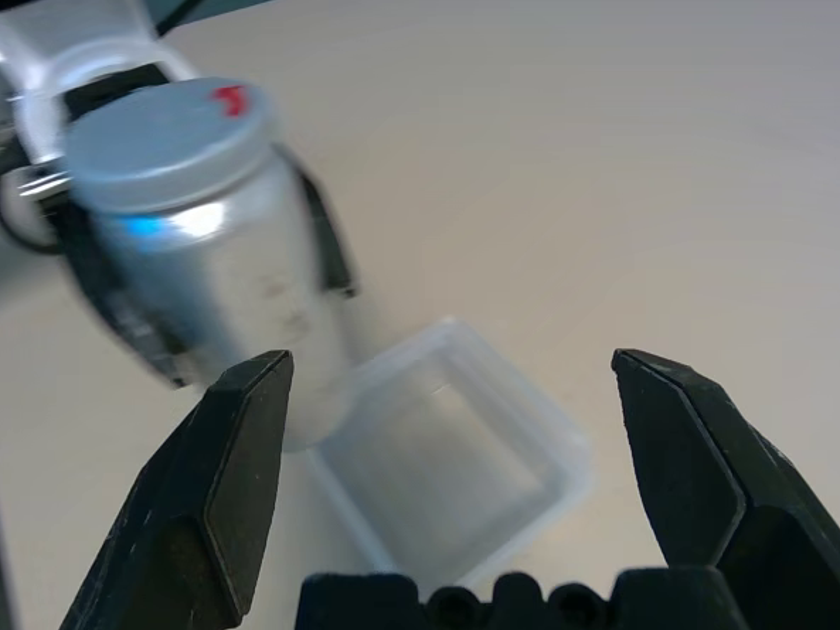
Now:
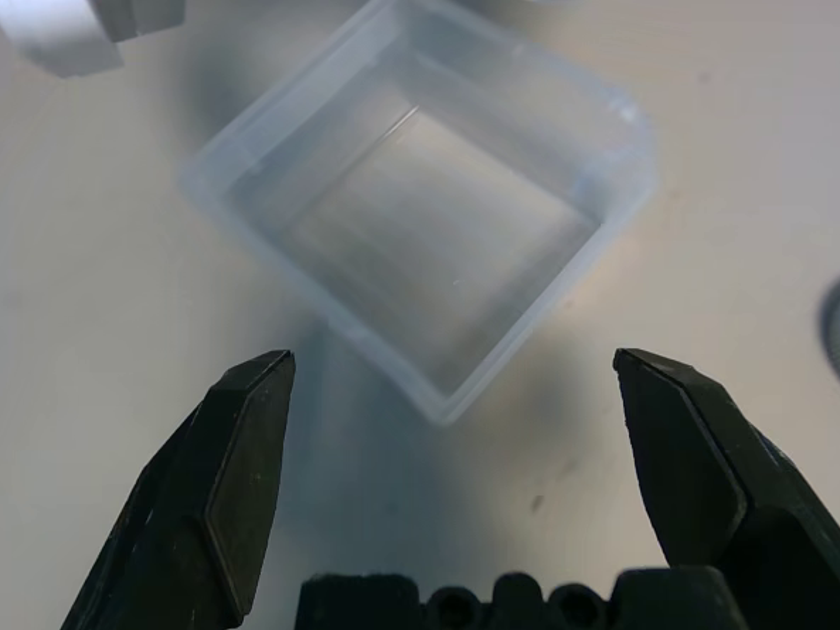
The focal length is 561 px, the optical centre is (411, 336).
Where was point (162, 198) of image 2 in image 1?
hidden
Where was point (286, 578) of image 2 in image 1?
out of view
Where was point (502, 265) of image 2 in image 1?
[483, 513]
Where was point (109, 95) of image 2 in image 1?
hidden
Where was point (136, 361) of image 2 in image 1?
hidden
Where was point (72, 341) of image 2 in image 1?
hidden
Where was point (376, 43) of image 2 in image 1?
[432, 327]
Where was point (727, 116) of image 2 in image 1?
hidden
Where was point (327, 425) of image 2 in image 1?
hidden
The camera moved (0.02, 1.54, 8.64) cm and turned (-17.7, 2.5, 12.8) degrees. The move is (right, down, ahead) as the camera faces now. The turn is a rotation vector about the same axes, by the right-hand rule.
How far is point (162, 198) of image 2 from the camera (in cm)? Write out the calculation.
Match in image 1: hidden, so can't triangulate
Estimated depth ≈ 22.0 cm
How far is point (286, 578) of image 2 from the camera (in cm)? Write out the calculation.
Match in image 1: out of view, so can't triangulate
Estimated depth ≈ 15.9 cm
